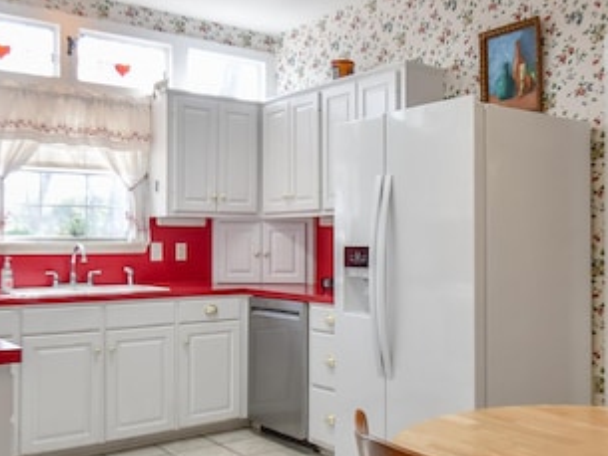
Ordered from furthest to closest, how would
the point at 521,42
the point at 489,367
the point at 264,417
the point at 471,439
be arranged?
the point at 264,417
the point at 521,42
the point at 489,367
the point at 471,439

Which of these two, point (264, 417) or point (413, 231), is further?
point (264, 417)

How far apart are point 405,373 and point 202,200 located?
6.99 feet

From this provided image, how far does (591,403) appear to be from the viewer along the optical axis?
3.04 metres

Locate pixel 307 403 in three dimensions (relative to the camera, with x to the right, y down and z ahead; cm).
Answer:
(3, 98, 394)

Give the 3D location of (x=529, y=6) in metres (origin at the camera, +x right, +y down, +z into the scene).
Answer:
(1.11, -1.08, 3.43)

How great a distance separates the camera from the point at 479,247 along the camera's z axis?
8.95ft

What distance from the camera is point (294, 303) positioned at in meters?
4.06

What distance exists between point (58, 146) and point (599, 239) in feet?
10.5

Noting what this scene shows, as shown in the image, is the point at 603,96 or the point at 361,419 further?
the point at 603,96

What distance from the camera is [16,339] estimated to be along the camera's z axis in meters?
3.77

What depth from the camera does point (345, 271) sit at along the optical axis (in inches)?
135

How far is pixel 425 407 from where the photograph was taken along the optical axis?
291cm

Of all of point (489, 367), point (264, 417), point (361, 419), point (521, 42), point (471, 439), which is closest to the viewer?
point (361, 419)

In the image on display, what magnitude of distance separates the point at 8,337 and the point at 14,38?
1.86 metres

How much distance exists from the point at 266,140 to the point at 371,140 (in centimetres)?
170

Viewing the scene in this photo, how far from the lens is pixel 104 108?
462 centimetres

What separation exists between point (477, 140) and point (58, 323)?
2.44 metres

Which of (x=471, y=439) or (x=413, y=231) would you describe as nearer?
(x=471, y=439)

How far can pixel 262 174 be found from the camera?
4.86m

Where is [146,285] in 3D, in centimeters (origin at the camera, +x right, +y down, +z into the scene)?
(-102, 38, 473)

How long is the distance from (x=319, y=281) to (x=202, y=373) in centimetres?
105

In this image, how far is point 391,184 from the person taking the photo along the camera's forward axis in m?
3.09
